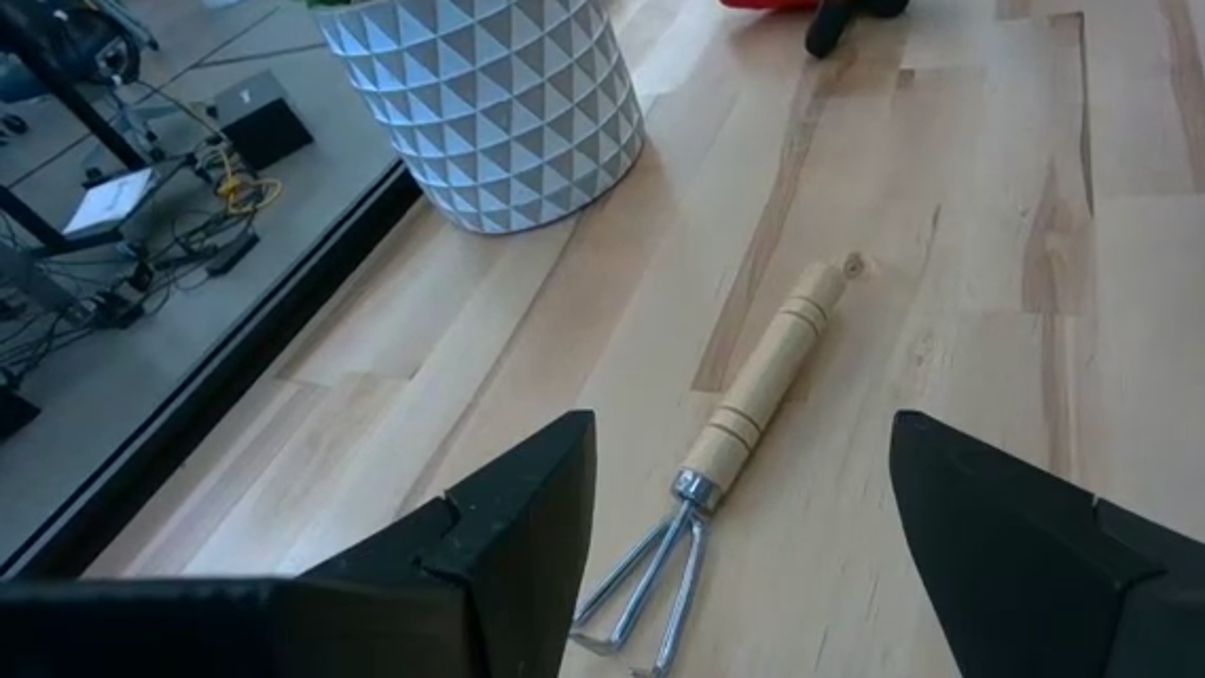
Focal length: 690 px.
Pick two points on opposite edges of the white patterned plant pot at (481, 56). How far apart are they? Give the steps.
True size ~ 11.9 cm
Edges: (389, 131), (618, 49)
Size in the image = sqrt((618 - 389)**2 + (131 - 49)**2) = 243 px
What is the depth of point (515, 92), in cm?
31.0
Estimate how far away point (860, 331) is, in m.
0.249
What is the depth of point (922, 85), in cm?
34.9
